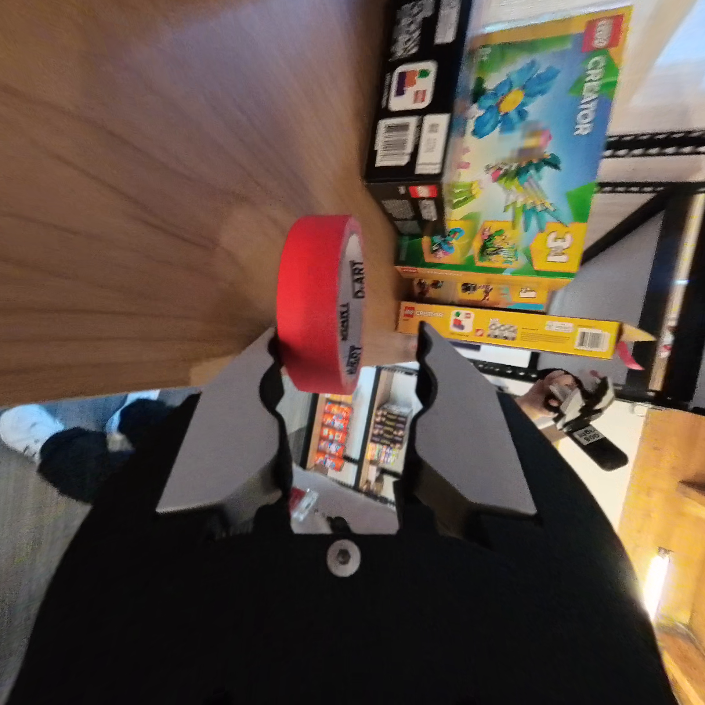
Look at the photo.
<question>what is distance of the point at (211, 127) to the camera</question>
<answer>9.9 centimetres.</answer>
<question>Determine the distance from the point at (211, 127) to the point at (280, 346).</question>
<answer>7.8 centimetres.</answer>
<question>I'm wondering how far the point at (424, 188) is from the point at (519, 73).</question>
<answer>23.1 centimetres.</answer>
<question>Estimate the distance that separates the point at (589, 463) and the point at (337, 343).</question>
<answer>353.8 centimetres.</answer>
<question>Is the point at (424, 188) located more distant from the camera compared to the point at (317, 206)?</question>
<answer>Yes.</answer>
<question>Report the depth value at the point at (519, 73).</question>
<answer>31.5 centimetres.</answer>
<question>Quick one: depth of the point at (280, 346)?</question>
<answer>12.1 centimetres.</answer>
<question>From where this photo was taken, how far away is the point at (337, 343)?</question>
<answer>11.4 centimetres.</answer>
